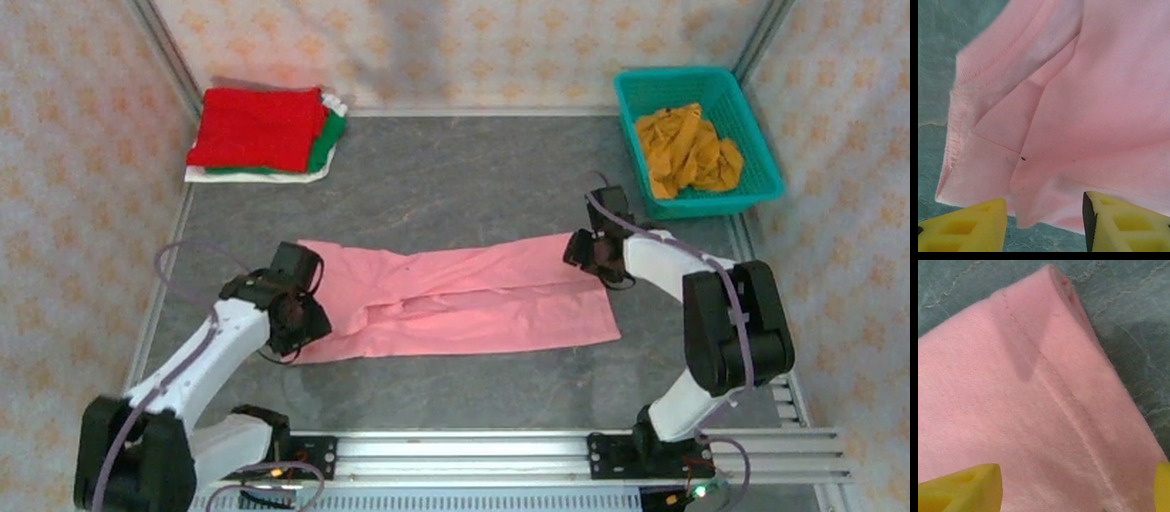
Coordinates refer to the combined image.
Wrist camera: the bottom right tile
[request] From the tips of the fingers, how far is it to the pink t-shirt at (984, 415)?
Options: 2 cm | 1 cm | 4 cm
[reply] 4 cm
